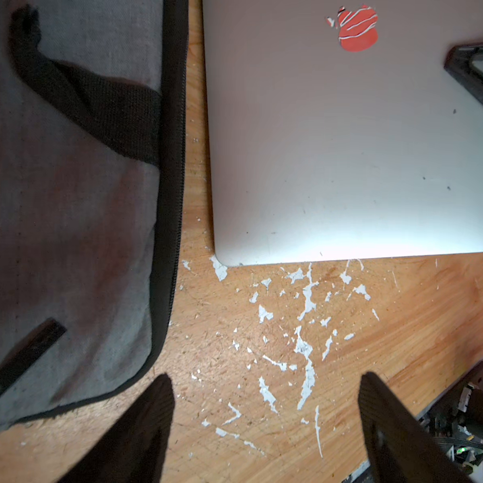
Work out how the tool tip must move in its own frame to touch the black edging near (172, 54). Answer in meters. Return JSON. Use signs: + is right and up and forward.
Answer: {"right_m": -0.049, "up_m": 0.104, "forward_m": 0.111}
